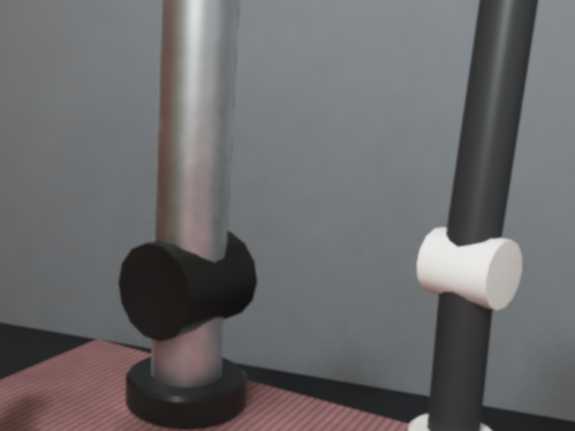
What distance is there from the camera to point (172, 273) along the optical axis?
2.269 ft

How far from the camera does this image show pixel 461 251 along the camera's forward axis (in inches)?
24.90

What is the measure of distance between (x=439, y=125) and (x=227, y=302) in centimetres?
227.8

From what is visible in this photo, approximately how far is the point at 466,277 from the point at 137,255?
313 mm

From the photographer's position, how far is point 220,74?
2.252 ft

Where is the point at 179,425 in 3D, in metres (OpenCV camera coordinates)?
(-0.108, 0.210, 0.713)

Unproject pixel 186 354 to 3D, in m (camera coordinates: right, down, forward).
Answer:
(-0.103, 0.141, 0.728)

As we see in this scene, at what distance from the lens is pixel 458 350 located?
25.47 inches

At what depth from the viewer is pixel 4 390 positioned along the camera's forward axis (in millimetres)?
777

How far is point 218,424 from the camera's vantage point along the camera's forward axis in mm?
730

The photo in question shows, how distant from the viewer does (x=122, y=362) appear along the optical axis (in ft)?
2.879

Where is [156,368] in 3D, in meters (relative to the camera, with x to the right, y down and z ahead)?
(-0.137, 0.160, 0.746)

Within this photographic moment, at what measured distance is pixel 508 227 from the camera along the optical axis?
2.871 meters

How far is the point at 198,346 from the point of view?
0.731m
